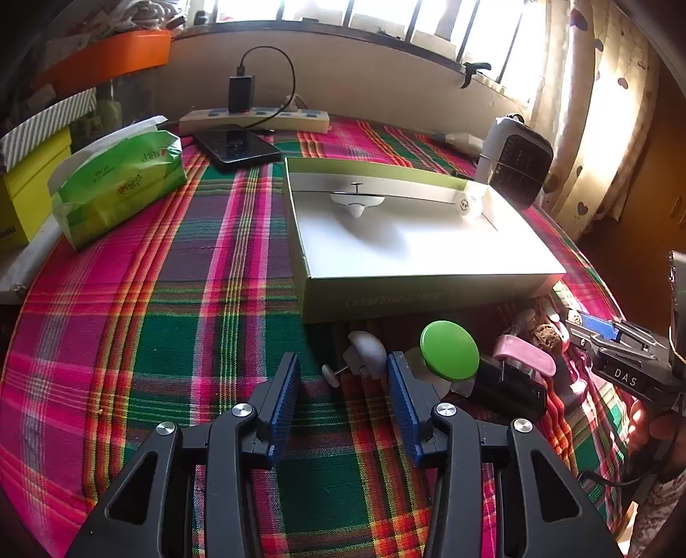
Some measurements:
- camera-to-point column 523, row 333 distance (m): 0.158
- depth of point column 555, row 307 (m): 0.207
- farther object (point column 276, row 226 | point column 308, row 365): point column 276, row 226
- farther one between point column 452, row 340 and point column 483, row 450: point column 452, row 340
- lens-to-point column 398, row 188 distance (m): 0.252
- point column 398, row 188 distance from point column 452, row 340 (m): 0.185
